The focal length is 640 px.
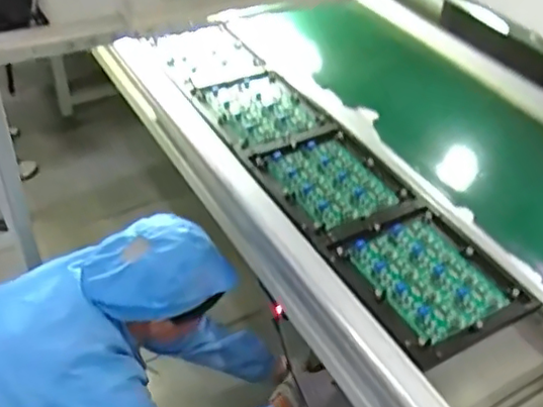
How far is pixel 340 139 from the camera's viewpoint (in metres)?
1.150

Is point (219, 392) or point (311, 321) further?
point (219, 392)

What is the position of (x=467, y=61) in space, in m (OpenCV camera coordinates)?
(0.417, -0.303, 1.336)

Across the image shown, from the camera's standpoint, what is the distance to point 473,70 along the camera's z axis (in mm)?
1341

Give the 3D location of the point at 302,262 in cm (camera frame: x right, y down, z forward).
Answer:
(5.1, 9.3, 101.9)

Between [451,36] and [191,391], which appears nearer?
[451,36]

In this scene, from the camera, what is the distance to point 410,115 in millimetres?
1426

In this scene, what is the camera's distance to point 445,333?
0.865 m

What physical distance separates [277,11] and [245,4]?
8.1cm

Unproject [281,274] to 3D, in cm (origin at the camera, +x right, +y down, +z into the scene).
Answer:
(1.7, 11.7, 105.5)

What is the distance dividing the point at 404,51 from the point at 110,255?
0.737 m

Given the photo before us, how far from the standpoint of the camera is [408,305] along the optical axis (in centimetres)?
89.9

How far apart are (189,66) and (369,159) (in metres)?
0.412

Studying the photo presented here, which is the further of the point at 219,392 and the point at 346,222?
the point at 219,392

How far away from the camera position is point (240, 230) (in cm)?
107.9

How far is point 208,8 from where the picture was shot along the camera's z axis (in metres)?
1.143

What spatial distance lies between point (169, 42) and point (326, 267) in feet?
2.018

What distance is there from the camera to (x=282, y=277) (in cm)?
105.6

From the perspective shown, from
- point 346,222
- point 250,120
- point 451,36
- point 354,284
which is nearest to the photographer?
point 354,284

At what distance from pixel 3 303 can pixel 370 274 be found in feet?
1.921

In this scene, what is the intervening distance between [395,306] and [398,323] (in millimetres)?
43

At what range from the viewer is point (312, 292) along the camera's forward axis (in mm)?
1024

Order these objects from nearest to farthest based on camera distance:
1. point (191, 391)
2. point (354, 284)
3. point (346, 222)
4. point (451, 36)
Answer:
point (354, 284) → point (346, 222) → point (451, 36) → point (191, 391)
